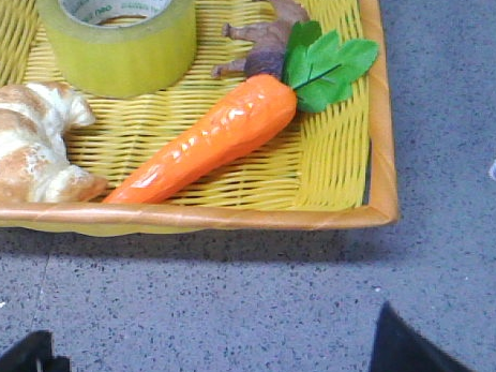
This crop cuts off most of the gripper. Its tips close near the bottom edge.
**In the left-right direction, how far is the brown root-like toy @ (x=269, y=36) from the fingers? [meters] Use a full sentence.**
The left/right gap between the gripper fingers and the brown root-like toy @ (x=269, y=36) measures 0.039 m to the right.

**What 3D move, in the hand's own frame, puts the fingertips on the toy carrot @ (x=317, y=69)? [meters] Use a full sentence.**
Measured from the fingertips in the gripper frame, the toy carrot @ (x=317, y=69) lies 0.066 m to the right, 0.043 m up and 0.248 m forward.

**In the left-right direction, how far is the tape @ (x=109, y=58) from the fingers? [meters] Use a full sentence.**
The left/right gap between the gripper fingers and the tape @ (x=109, y=58) measures 0.069 m to the left.

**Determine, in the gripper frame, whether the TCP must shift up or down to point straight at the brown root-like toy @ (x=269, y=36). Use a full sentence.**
In the tool frame, pointing straight at the brown root-like toy @ (x=269, y=36) requires the gripper to move up.

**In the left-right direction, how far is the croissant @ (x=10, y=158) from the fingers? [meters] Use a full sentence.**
The left/right gap between the gripper fingers and the croissant @ (x=10, y=158) measures 0.112 m to the left.

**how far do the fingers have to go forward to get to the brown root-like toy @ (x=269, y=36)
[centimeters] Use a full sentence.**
The forward offset of the brown root-like toy @ (x=269, y=36) from the gripper's fingertips along the gripper's axis is 29.2 cm.

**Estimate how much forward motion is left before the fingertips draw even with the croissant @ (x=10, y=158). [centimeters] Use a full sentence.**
Looking down the gripper's axis, the fingertips are behind the croissant @ (x=10, y=158) by 18.7 cm.

